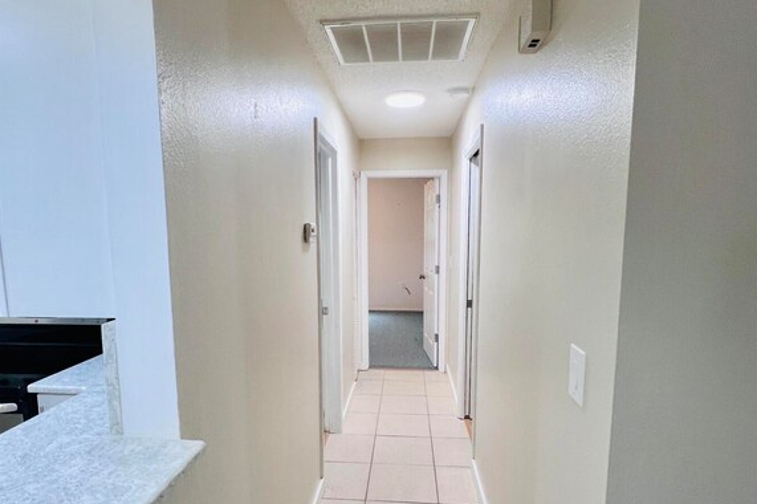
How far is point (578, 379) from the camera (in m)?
1.123
